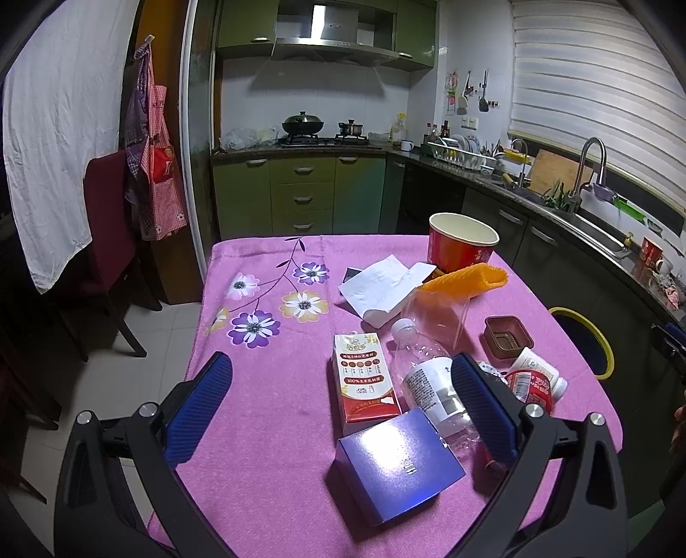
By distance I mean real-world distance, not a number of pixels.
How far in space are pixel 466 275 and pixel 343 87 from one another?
90.08 inches

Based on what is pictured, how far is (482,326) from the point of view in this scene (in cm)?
36.2

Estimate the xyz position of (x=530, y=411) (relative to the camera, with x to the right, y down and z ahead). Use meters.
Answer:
(0.061, 0.042, 0.061)

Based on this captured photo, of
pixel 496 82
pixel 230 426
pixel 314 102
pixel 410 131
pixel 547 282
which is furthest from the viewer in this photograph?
pixel 410 131

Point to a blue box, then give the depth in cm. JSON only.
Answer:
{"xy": [397, 464], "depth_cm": 15.6}

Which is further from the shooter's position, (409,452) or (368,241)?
(368,241)

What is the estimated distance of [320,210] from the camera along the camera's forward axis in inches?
75.05

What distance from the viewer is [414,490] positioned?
0.14 meters

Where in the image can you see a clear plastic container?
[437, 317]

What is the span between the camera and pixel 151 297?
1290mm

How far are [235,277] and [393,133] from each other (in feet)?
7.71

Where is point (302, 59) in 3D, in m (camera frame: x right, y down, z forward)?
(-0.310, -1.807, 1.577)

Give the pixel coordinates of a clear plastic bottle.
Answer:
(428, 378)

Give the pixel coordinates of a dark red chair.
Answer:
(107, 240)

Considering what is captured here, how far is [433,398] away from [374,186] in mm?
1901

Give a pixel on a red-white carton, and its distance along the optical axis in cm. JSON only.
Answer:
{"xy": [364, 378], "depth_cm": 24.9}

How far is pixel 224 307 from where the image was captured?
368mm

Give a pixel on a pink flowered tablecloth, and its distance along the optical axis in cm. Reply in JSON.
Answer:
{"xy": [257, 429], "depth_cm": 22.2}

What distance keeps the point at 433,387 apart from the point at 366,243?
361mm

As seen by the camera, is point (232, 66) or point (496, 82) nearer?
point (496, 82)

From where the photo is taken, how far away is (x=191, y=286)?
1.36 m

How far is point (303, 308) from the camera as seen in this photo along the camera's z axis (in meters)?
0.38

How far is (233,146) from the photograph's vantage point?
1613 millimetres
